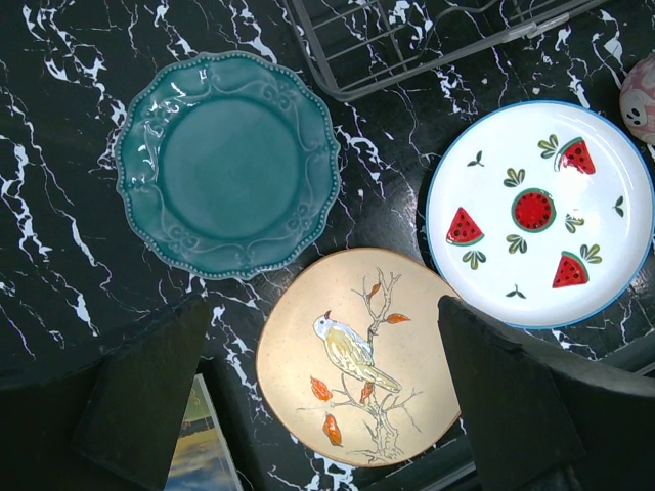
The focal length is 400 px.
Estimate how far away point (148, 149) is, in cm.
36.8
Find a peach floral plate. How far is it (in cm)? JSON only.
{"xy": [353, 373], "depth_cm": 38.2}
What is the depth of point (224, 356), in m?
0.394
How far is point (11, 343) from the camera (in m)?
0.398
